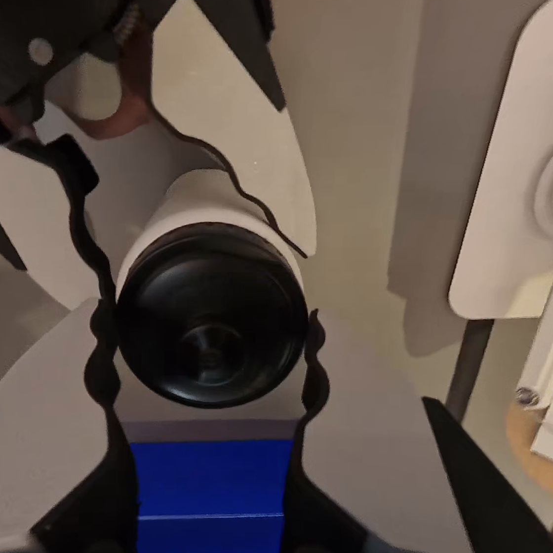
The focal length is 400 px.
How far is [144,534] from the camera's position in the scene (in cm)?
42.0

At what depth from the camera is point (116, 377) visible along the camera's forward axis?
0.096m

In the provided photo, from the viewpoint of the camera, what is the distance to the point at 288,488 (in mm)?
71

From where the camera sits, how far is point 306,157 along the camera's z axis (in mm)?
321

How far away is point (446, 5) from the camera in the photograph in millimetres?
308

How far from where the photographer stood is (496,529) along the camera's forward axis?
6.4 centimetres

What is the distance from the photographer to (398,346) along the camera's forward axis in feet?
1.283

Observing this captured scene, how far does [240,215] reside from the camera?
0.462 feet

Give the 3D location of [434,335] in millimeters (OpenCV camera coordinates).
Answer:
(141, 60, 394)

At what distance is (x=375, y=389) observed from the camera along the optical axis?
92 millimetres
